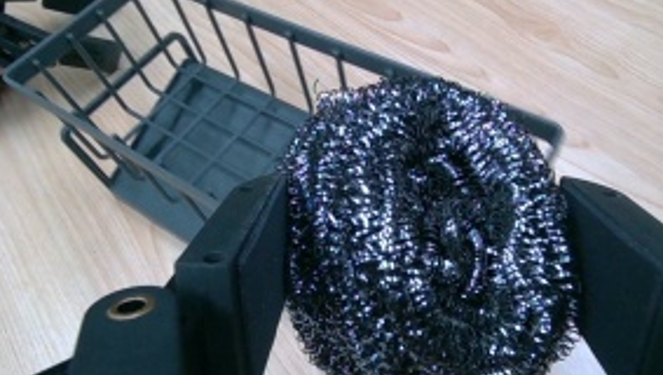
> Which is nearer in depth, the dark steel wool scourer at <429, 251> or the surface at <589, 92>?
The nearer one is the dark steel wool scourer at <429, 251>.
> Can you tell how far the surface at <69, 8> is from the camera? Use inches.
Roughly 16.5 in from the viewpoint.
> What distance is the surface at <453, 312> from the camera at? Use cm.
8.1 cm, roughly.
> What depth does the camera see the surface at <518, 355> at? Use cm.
Maybe 7.8 cm.
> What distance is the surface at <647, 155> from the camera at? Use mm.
The surface at <647, 155> sits about 277 mm away.
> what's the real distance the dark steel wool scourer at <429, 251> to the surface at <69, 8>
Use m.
~0.428 m
